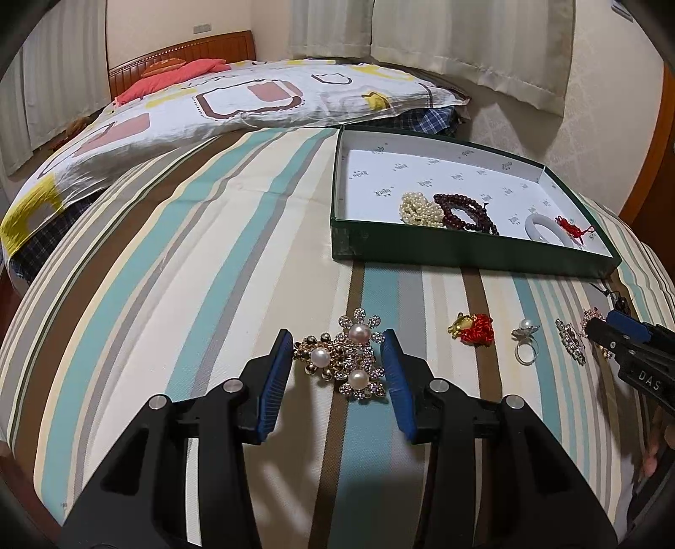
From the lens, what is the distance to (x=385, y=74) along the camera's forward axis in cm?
72.9

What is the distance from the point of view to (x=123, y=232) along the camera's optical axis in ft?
0.665

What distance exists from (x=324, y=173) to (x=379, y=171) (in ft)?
0.207

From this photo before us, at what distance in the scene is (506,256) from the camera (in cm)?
17.0

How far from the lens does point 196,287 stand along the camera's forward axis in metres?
0.162

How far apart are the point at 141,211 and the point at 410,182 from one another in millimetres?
304

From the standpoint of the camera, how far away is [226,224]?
0.680 feet

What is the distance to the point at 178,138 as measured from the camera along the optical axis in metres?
0.377

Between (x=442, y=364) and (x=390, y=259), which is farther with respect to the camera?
(x=390, y=259)

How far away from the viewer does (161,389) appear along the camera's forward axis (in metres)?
0.112

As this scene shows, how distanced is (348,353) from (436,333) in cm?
5.9

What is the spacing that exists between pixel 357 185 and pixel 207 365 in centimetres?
21.1

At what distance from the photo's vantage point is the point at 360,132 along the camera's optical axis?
0.300m

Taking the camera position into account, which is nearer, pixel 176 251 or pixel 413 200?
pixel 176 251

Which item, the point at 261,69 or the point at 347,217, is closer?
the point at 347,217

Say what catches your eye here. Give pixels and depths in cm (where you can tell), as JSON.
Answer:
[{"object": "green box", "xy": [464, 249], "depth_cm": 16.8}, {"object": "red charm", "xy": [474, 330], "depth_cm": 14.0}, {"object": "pearl strand", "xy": [417, 210]}, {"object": "patterned quilt", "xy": [202, 110], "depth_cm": 43.6}, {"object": "wooden headboard", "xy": [182, 55]}, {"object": "pearl ring", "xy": [525, 342]}]

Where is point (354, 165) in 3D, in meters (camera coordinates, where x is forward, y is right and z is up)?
(0.284, 0.019, 0.124)

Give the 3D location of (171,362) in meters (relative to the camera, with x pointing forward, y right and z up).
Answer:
(0.124, -0.098, -0.053)
